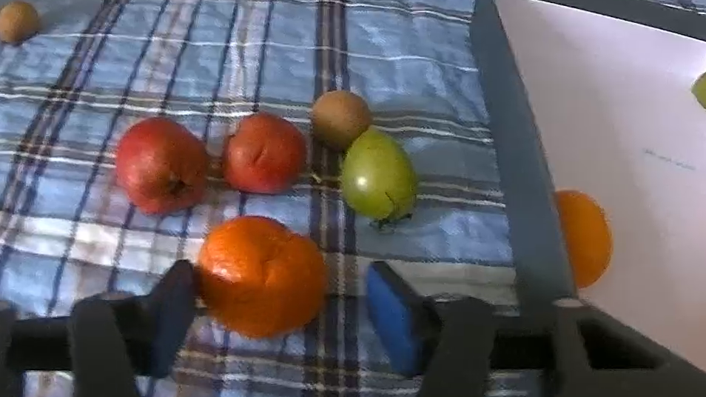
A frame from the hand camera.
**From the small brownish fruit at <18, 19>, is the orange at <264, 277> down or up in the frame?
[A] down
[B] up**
A

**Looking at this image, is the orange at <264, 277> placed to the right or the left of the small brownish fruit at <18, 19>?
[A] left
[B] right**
B

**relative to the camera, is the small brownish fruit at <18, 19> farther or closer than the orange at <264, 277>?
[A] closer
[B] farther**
B

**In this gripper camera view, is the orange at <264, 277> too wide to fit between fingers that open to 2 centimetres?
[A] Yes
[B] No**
A

